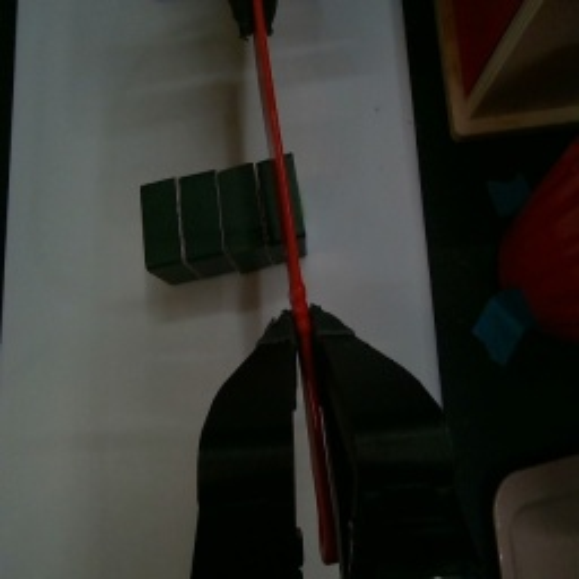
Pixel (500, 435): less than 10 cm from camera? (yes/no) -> no
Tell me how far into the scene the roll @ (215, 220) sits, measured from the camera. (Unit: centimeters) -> It's 16.7 cm away.
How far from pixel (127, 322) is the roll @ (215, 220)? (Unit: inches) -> Around 3.0 in, point to point.
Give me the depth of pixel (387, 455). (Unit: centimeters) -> Somewhere near 7.2 cm.
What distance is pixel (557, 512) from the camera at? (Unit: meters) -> 0.185 m, roughly.
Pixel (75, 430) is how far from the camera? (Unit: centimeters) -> Maybe 19.3 cm.
